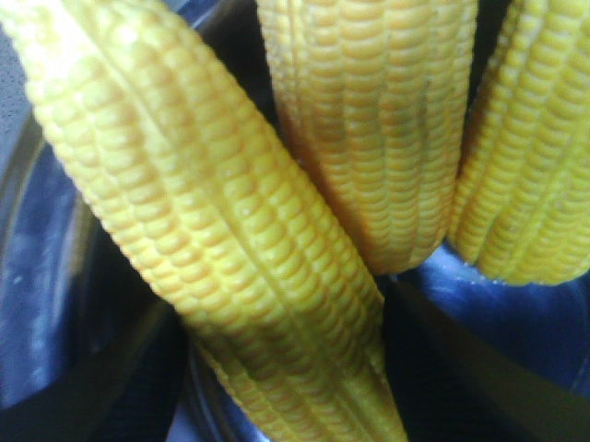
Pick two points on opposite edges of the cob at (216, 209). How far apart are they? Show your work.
Physical span: about 4.0 cm
Edge pixels: (135, 267), (290, 157)
Span in the image = sqrt((290 - 135)^2 + (267 - 157)^2) = 190 px
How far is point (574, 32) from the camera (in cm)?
9.1
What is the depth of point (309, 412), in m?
0.109
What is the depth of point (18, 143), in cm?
9.9
